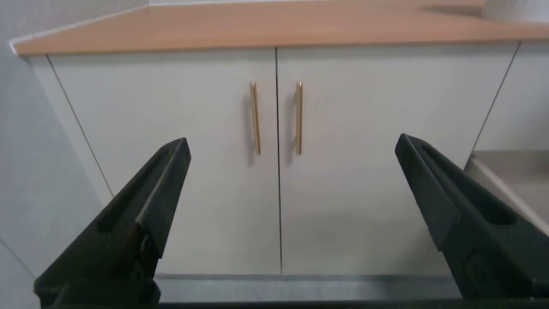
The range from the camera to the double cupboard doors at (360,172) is 61.4 cm.
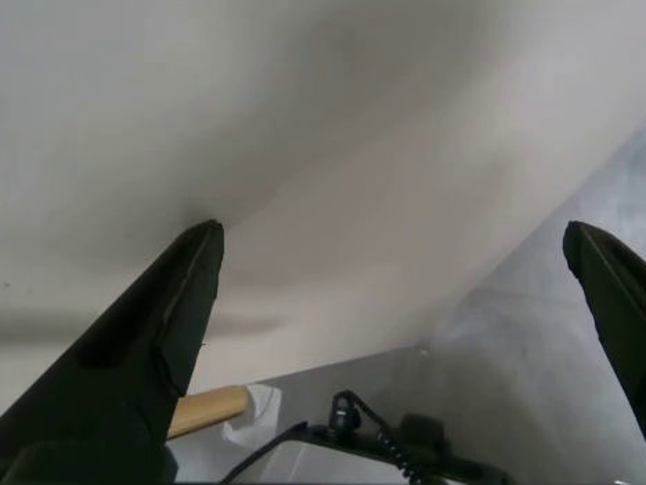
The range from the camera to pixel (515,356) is 65.3 cm.
